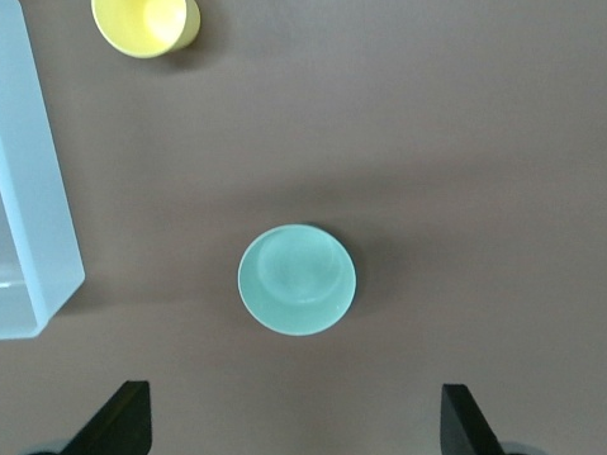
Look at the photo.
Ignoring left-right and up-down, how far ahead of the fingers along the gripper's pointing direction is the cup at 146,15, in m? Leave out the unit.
0.327

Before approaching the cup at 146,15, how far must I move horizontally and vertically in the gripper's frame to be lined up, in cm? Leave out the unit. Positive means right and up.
-16.7, 21.8

